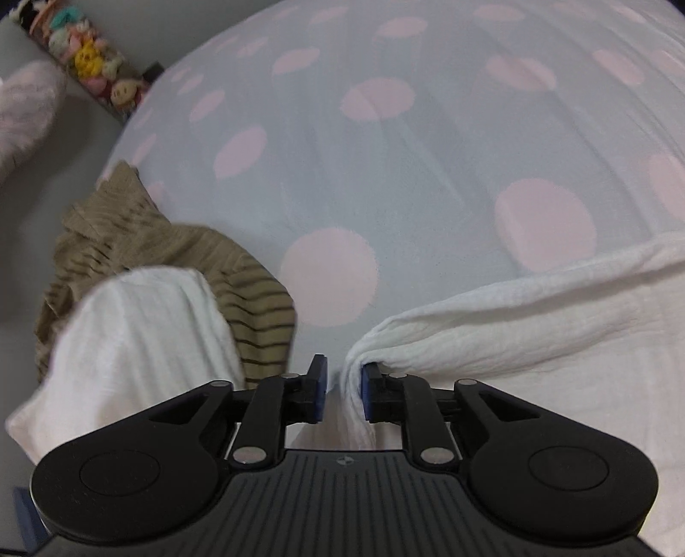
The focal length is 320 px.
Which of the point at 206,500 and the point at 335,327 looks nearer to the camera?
the point at 206,500

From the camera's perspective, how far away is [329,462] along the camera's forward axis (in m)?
0.061

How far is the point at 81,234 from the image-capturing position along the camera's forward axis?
1.022 feet

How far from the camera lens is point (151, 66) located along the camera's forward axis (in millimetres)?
1170

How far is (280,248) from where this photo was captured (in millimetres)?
252

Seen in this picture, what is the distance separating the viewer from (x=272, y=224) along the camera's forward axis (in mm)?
266

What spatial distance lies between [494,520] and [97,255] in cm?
37.9

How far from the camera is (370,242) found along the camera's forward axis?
22.7 cm

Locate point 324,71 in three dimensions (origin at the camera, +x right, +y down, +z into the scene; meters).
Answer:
(-0.025, -0.280, 0.339)

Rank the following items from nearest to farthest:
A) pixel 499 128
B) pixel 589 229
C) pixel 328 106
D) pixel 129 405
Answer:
pixel 129 405 < pixel 589 229 < pixel 499 128 < pixel 328 106

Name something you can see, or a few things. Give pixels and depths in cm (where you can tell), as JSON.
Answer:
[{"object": "bed sheet", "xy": [428, 150], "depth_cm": 23.9}, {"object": "white crinkled cloth", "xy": [514, 326]}, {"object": "tan striped garment", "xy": [141, 240]}]

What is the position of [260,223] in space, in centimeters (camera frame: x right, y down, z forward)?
(-7.3, -6.1, 27.2)

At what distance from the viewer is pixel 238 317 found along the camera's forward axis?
175 mm

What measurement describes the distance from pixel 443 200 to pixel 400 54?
23.5 cm

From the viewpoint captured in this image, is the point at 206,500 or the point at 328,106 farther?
the point at 328,106

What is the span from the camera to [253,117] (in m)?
0.350

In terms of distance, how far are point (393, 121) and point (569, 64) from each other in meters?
0.232

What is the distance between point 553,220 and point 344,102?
23.8 cm
